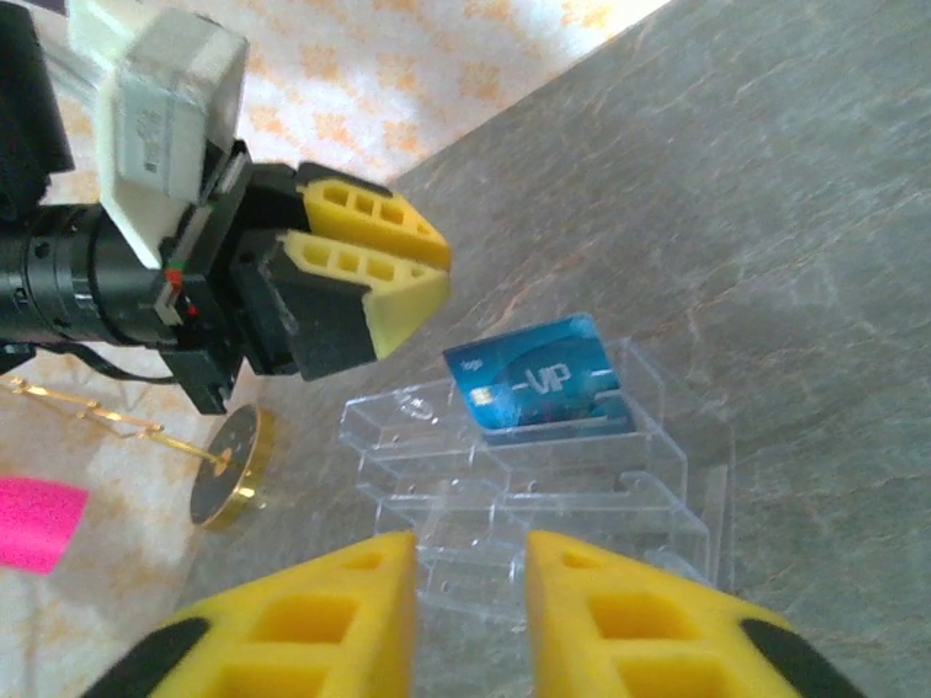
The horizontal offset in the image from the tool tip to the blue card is 0.031 metres to the right.
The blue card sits 0.248 metres from the camera.
